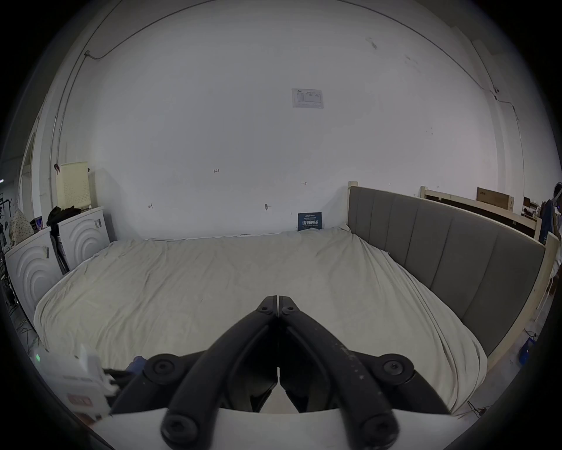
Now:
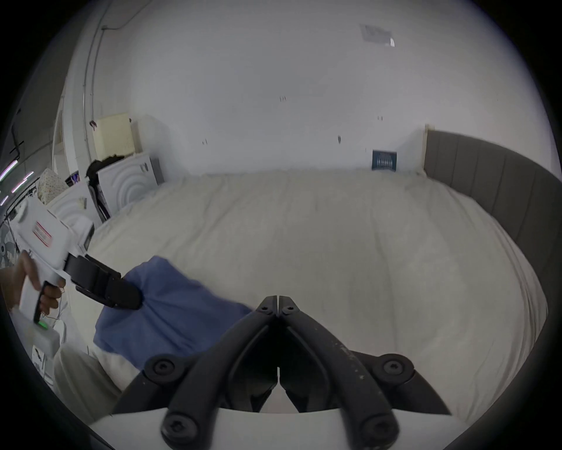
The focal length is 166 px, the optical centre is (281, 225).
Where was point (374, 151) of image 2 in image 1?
[299, 214]
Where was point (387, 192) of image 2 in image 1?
[296, 262]
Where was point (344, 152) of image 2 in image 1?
[271, 218]
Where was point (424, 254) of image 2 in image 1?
hidden
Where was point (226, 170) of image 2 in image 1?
[168, 234]
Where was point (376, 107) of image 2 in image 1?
[300, 173]
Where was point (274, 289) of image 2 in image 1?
[185, 352]
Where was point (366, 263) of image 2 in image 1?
hidden
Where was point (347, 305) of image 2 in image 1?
hidden
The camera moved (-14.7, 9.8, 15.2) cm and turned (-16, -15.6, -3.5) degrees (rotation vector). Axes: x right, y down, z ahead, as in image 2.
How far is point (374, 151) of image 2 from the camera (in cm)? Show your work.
Match in image 1: (299, 214)
Lens distortion: too large to triangulate
Depth by eye: about 89.4 cm
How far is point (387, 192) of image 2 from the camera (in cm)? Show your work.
Match in image 1: (296, 262)
Lens distortion: too large to triangulate
Depth by eye: about 54.0 cm
